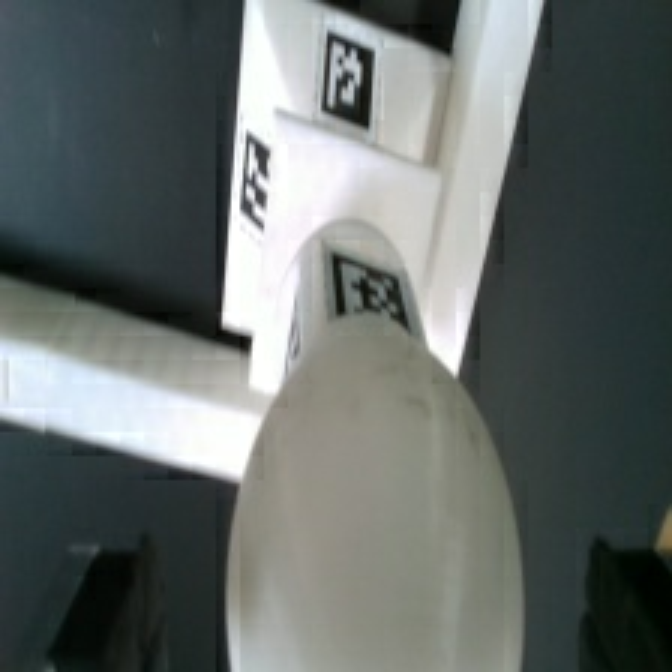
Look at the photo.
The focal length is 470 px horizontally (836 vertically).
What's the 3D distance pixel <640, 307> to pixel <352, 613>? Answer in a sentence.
It comes to 9.1 inches.
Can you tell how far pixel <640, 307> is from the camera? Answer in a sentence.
The camera is 9.7 inches from pixel <640, 307>.
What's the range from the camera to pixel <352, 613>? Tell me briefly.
Around 3.2 inches.
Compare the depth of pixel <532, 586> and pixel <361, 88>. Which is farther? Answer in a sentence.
Pixel <532, 586> is deeper.
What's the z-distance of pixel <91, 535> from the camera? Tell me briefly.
Looks like 9.9 inches.
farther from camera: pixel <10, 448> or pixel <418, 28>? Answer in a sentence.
Pixel <10, 448> is further away.
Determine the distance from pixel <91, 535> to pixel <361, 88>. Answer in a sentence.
It's about 7.5 inches.
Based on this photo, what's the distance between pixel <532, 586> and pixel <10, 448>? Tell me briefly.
Straight line: 11.5 inches.
